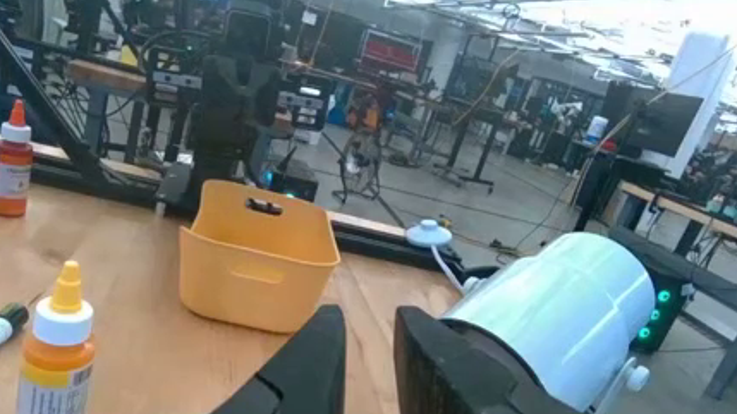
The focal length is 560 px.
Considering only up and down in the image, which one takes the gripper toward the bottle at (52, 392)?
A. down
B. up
A.
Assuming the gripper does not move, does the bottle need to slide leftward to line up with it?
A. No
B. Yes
A.
